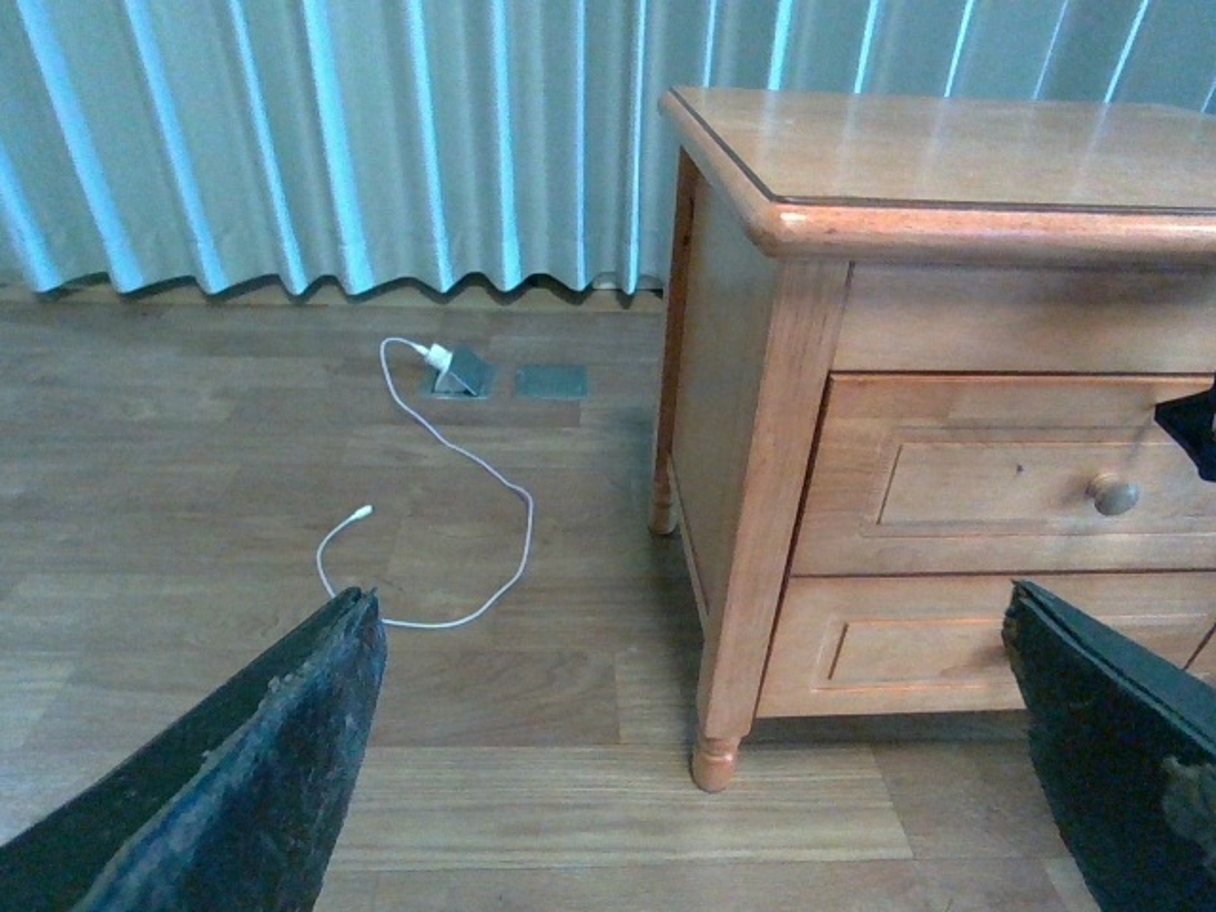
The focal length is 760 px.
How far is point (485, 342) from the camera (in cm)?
144.6
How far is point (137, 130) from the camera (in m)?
1.357
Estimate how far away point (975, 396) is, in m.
0.430
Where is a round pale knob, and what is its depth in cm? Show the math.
Pixel: (1112, 494)
Endpoints: (1090, 484), (1134, 506)
Size in the image = sqrt((1134 - 1090)^2 + (506 - 484)^2) = 49 px
True size ≈ 3.0 cm
Depth = focal length * true size / size in the image = 760 * 3.0 / 49 = 46.5 cm
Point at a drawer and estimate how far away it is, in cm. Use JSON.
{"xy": [943, 474], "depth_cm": 46.0}
